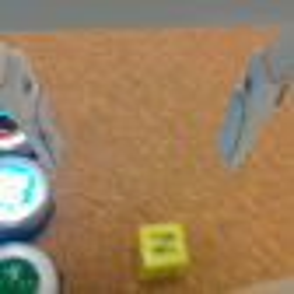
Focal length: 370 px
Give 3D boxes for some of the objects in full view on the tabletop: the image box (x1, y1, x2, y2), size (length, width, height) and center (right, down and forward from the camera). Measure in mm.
1. yellow cube: [140, 224, 189, 280]; [37, 36, 35]; [12, 88, 303] mm

